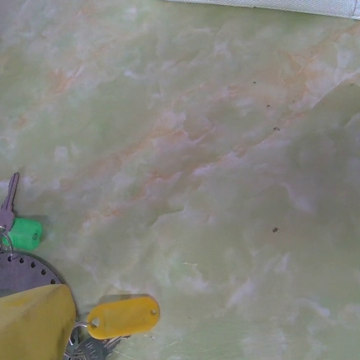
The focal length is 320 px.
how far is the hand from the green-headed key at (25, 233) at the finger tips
8.7 in
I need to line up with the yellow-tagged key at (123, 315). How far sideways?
left: 2.8 in
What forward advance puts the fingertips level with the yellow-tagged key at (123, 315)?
3.5 in
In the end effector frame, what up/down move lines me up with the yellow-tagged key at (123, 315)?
down: 4.3 in
